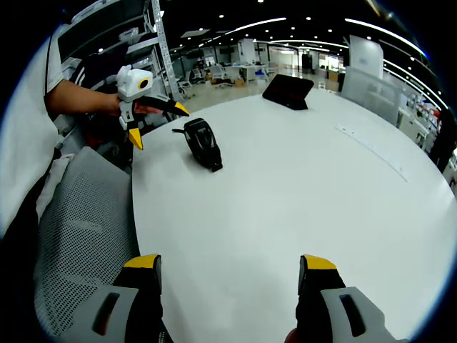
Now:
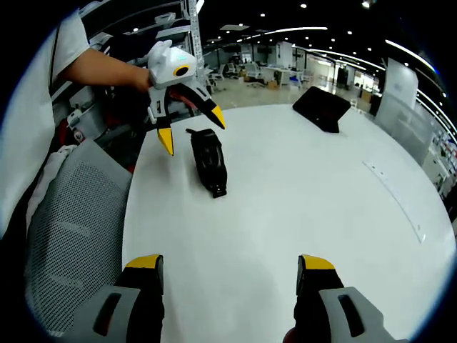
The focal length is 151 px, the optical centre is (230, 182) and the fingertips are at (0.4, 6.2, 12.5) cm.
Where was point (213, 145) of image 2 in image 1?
[205, 127]
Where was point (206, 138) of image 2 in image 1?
[198, 124]
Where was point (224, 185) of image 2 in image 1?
[220, 159]
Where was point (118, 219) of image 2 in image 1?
[126, 214]
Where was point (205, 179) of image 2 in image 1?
[202, 158]
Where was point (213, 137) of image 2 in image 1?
[203, 122]
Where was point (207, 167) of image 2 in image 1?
[203, 147]
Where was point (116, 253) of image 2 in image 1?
[131, 247]
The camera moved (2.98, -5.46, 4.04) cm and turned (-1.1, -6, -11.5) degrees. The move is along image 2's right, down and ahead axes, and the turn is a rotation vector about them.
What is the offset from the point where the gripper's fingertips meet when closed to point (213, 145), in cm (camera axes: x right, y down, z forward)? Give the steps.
In image 1: (205, 127)
Lens distortion: too large to triangulate
Depth by eye ≈ 23.4 cm
Right of the camera = (x − centre x) × depth / focal length = (213 − 230) × 23.4 / 151 = -2.6 cm
Down from the camera = (y − centre y) × depth / focal length = (145 − 182) × 23.4 / 151 = -5.7 cm
Offset = (right, down, depth) − fingertips = (-2.6, -5.7, 23.4) − (0.4, 6.2, 12.5) = (-3.0, -11.9, 10.9) cm
Between the fingers? no
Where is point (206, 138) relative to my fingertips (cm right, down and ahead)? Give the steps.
In image 1: (198, 124)
Lens distortion: small
Corrected for the turn = (198, 124) rotated by (1.1, 6, 11.5) degrees = (226, 118)
Shift in x = 226 − 206 = 20 px
Pixels from centre = 226 − 230 = -4 px
Depth = (focal length × move right − pixels from centre × move ahead) / shift = (151 × 2.98 − (-4) × 4.04) / 20 = (449.98 − (-16.16)) / 20 = 466.14 / 20 = 23.3 cm
Right of the camera = (x − centre x) × depth / focal length = (206 − 230) × 23.3 / 151 = -3.7 cm
Down from the camera = (y − centre y) × depth / focal length = (138 − 182) × 23.3 / 151 = -6.8 cm
Offset = (right, down, depth) − fingertips = (-3.7, -6.8, 23.3) − (0.4, 6.2, 12.5) = (-4.1, -13.0, 10.8) cm
Between the fingers? no
